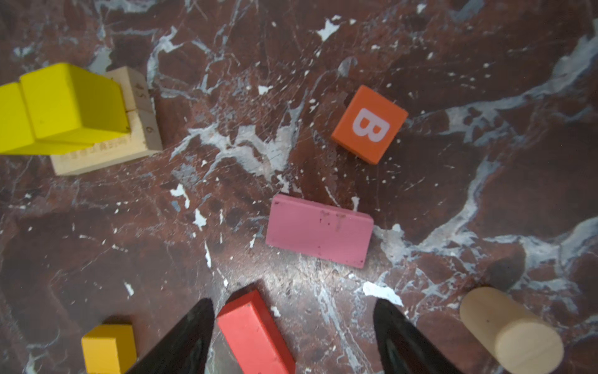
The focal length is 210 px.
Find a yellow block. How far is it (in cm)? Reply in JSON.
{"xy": [109, 343], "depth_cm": 15.8}
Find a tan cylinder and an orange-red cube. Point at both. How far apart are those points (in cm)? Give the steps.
Tan cylinder: pixel (520, 339), depth: about 10.4 cm
Orange-red cube: pixel (372, 120), depth: about 11.4 cm
Difference in the image plane: about 12.6 cm
Depth difference = 11.4 - 10.4 = 1.0 cm
Straight-line distance = sqrt(difference in the image plane^2 + depth difference^2) = sqrt(12.6^2 + 1.0^2) = 12.6 cm
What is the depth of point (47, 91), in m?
0.105
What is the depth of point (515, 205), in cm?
12.3
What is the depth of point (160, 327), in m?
0.167
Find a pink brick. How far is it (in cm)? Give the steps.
Pixel: (314, 229)
Edge pixels: (269, 218), (369, 242)
Span in the image = sqrt((369 - 269)^2 + (242 - 218)^2) = 103 px
Actual span: about 6.0 cm
Distance from the camera = focal length * actual span / span in the image = 210 * 6.0 / 103 = 12.2 cm
